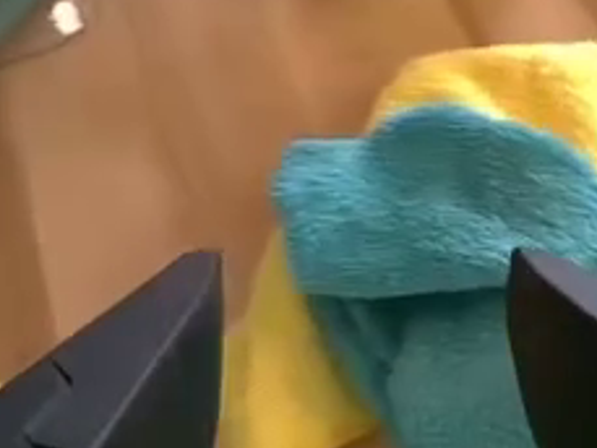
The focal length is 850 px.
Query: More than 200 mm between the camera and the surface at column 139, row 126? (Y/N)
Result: Y
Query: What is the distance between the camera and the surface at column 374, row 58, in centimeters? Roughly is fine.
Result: about 41 cm
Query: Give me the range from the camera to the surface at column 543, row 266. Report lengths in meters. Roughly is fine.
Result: about 0.10 m
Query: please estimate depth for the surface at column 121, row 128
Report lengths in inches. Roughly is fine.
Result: about 16 in
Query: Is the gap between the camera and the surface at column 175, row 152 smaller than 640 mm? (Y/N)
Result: Y
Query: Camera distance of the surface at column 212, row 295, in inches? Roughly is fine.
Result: about 4 in
